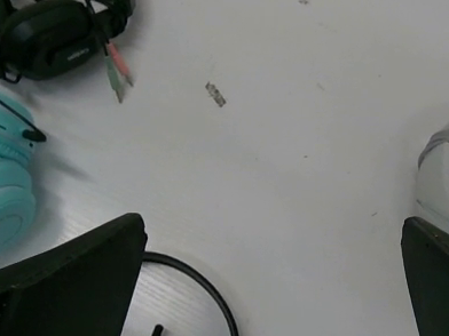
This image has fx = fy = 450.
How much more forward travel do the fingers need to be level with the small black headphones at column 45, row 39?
10.3 in.
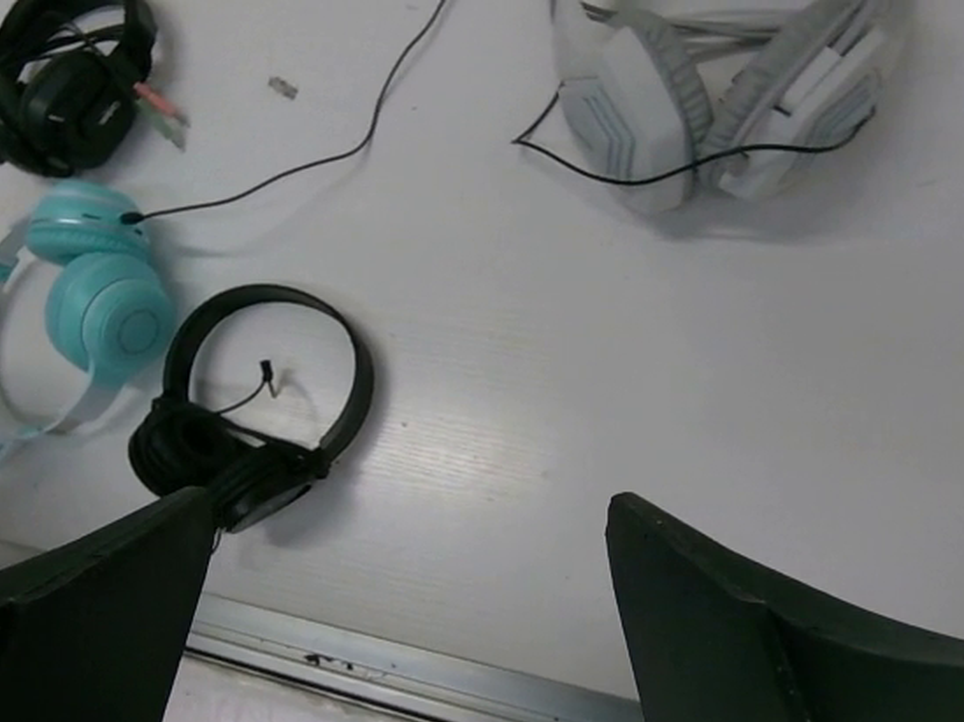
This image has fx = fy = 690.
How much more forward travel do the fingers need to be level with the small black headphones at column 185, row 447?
7.2 in.
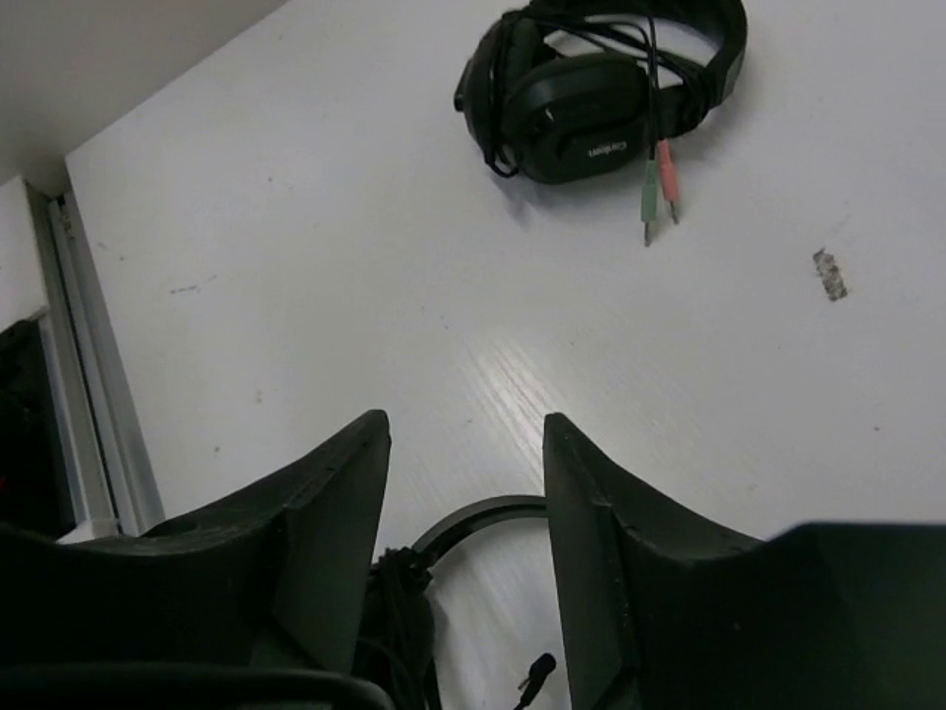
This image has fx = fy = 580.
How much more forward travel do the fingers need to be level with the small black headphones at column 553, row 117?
8.7 in.
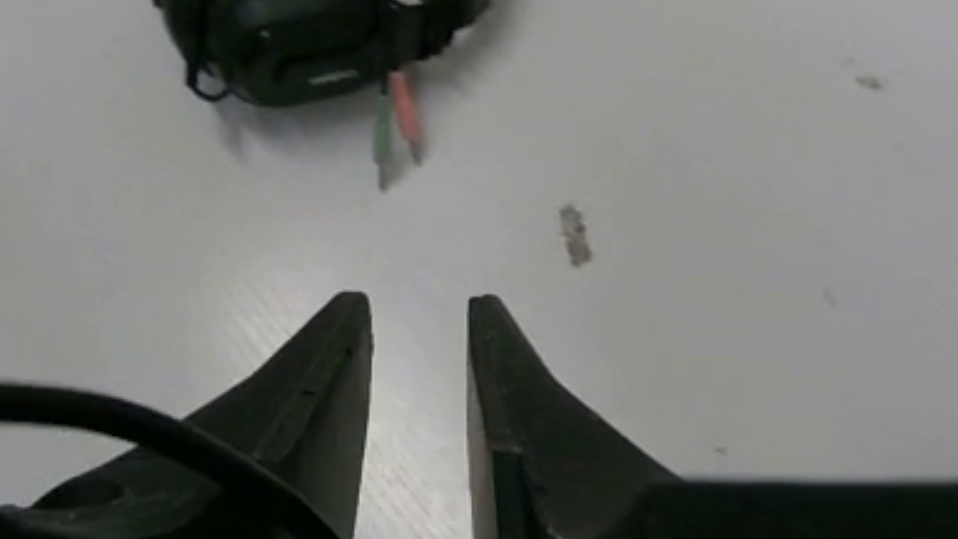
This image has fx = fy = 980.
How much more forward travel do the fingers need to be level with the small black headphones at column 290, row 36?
10.4 in.
